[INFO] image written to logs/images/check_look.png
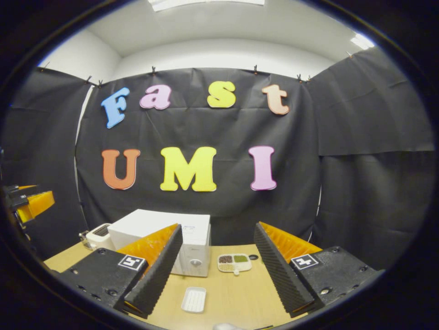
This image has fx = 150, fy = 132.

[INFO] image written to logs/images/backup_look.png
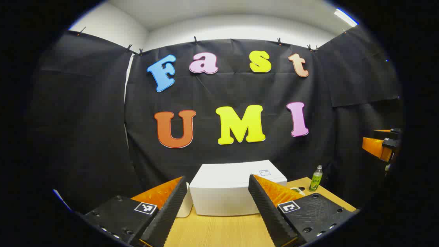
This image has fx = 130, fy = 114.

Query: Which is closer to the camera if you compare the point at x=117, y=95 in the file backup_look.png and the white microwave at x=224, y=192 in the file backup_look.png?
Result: The white microwave at x=224, y=192 in the file backup_look.png.
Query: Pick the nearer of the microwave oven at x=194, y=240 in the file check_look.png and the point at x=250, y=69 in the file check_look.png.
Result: The microwave oven at x=194, y=240 in the file check_look.png.
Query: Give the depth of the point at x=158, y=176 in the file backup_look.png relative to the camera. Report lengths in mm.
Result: 810mm.
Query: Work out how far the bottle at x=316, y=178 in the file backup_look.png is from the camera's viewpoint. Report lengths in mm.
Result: 473mm.
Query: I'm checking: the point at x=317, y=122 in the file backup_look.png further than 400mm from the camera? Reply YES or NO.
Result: YES.
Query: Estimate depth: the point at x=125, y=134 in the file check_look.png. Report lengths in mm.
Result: 852mm.
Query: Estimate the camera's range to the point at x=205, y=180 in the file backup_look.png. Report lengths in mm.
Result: 473mm.
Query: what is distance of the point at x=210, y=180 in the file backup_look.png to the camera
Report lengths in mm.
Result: 477mm.
